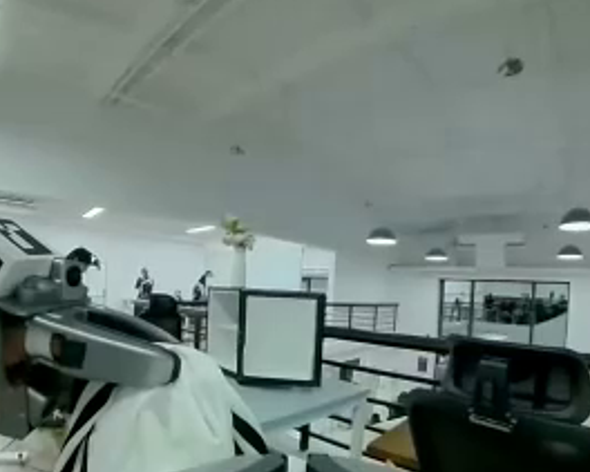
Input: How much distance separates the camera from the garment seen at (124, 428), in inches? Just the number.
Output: 6.9
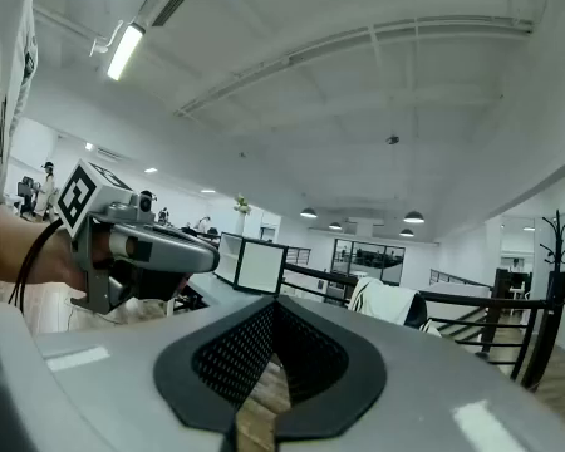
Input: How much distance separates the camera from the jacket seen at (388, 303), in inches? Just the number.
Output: 28.3
